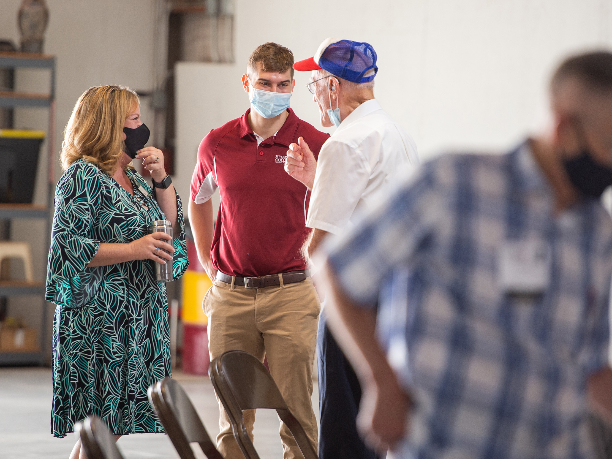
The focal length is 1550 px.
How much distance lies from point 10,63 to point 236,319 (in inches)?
296

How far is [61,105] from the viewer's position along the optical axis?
14.3 metres

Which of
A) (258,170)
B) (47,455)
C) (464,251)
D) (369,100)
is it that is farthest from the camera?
(47,455)

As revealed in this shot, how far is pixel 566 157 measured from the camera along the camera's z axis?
2.20 meters

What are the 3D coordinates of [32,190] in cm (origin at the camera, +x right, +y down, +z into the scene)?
(-233, -33, 1326)

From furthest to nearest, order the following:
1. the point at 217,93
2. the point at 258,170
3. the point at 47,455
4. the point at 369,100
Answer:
the point at 217,93, the point at 47,455, the point at 258,170, the point at 369,100

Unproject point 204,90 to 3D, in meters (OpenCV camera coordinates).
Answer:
(-0.92, -1.26, 14.09)

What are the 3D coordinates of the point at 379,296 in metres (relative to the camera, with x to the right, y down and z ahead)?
(0.19, 0.17, 3.95)

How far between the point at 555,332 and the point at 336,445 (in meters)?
2.44

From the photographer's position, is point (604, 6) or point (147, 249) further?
point (604, 6)

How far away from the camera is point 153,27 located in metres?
15.0

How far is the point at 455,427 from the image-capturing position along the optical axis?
2.25 meters

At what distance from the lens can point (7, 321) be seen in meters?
13.4

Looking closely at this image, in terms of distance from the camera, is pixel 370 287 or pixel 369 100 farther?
pixel 369 100

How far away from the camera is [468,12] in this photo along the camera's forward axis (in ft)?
33.1

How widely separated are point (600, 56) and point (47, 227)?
11895mm

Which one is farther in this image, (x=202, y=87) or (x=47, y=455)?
(x=202, y=87)

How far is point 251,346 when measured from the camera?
5.97 m

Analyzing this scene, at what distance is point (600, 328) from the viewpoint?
249cm

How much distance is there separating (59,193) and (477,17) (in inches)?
211

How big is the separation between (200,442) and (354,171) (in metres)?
1.13

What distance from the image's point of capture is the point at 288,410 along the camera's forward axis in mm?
4313

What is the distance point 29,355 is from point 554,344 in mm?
11306
